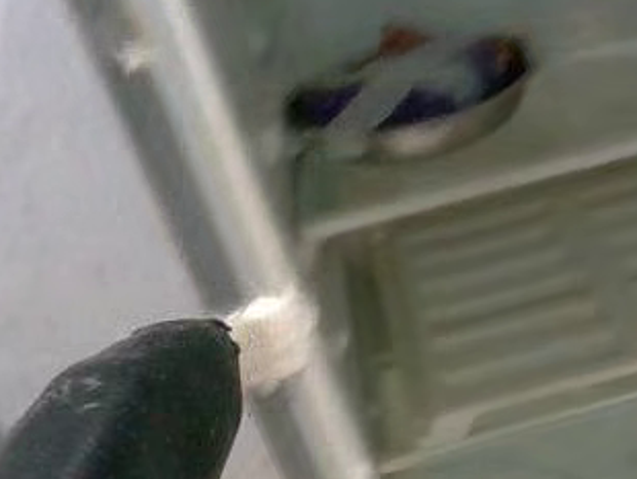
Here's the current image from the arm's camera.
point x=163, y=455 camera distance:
8.0 cm.
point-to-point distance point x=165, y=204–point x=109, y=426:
29.1 cm.
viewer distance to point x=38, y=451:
7.0 cm.
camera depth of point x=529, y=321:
63.0 cm.
